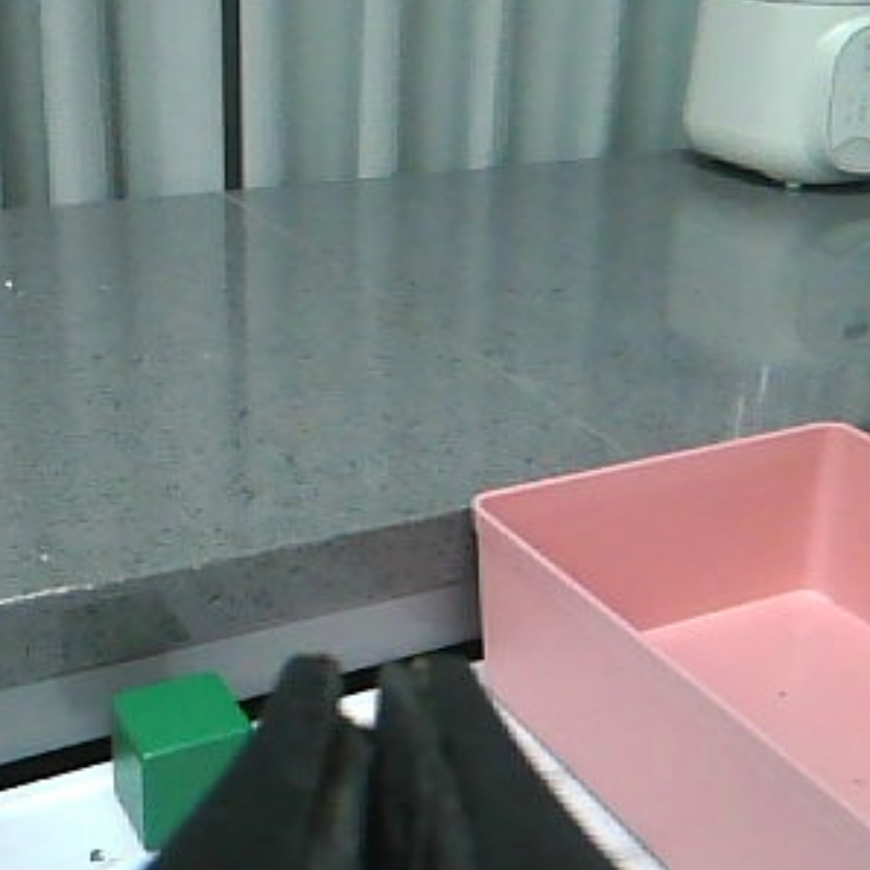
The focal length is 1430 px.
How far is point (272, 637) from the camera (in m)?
0.67
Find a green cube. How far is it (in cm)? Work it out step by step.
Pixel: (179, 731)
Edge pixels: (115, 783), (243, 719)
Size in pixels = √((243 − 115)² + (783 − 719)²) = 143 px
Actual size ≈ 6.3 cm
Depth = focal length × actual size ÷ size in pixels = 1430 × 6.3 ÷ 143 = 63.0 cm
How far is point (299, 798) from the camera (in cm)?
9.3
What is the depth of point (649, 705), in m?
0.57
